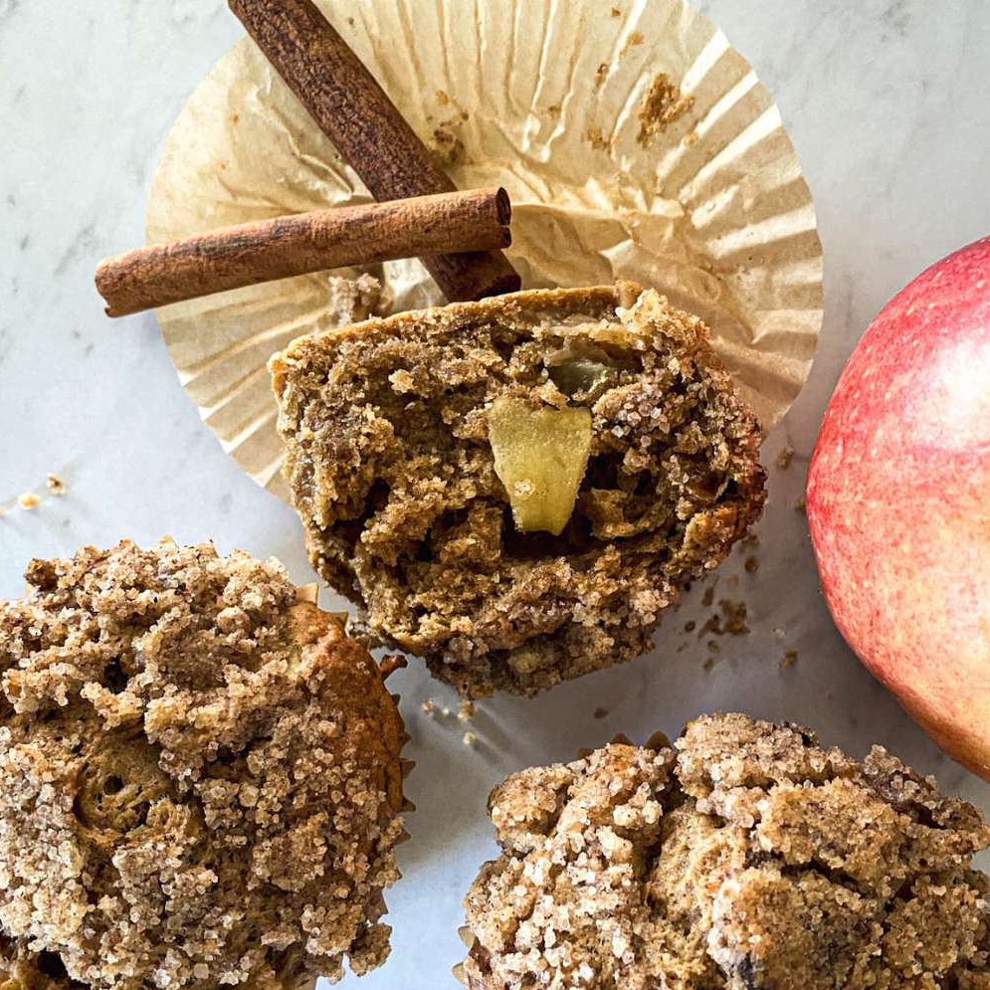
- The muffin located at (518, 478) width, in inches?
- around 3 inches
- What's the span of the cinnamon stick located at (303, 249) along its longest direction, in inches?
- around 3 inches
- Quick one: depth of the muffin located at (518, 478), in inches?
- around 10 inches
- Could you tell me whether the cinnamon stick located at (303, 249) would fit into a gap 0.8 inches wide? True or false?
- true
- Compute the depth of the cinnamon stick located at (303, 249) in camera coordinates. Give it in inches.
- around 11 inches
